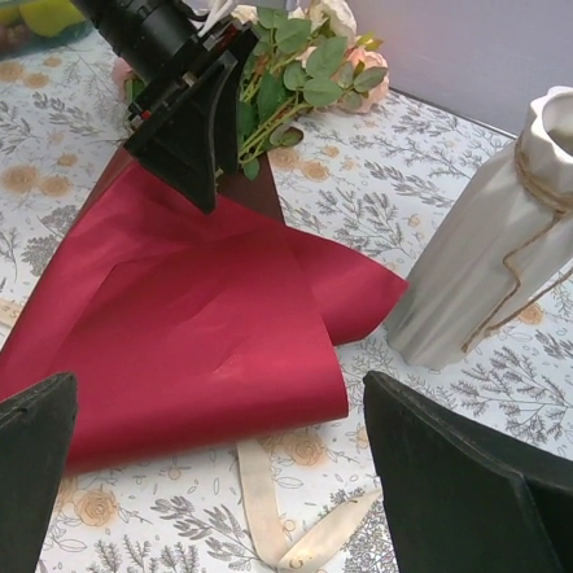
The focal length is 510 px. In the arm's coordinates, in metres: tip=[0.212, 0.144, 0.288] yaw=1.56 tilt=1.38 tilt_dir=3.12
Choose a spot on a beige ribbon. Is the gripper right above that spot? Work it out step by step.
Beige ribbon: pixel (319, 545)
Spot straight below the gripper: (211, 517)
Error right in the image ~ 0.078 m
Error up in the image ~ -0.021 m
Image right, in the arm's axes = (cos(yaw), sin(yaw)) = (cos(1.56), sin(1.56)) = (0.011, 1.000)
Image up, in the arm's axes = (-sin(yaw), cos(yaw)) = (-1.000, 0.011)
Move = error right * image right + error up * image up = 0.078 * (0.011, 1.000) + (-0.021) * (-1.000, 0.011) = (0.022, 0.078) m
New position = tip + move = (0.212, 0.144) + (0.022, 0.078) = (0.234, 0.222) m
Distance to move = sqrt(0.022**2 + 0.078**2) = 0.081 m
Lined up (within 0.02 m)? 0.081 >= 0.02, so no
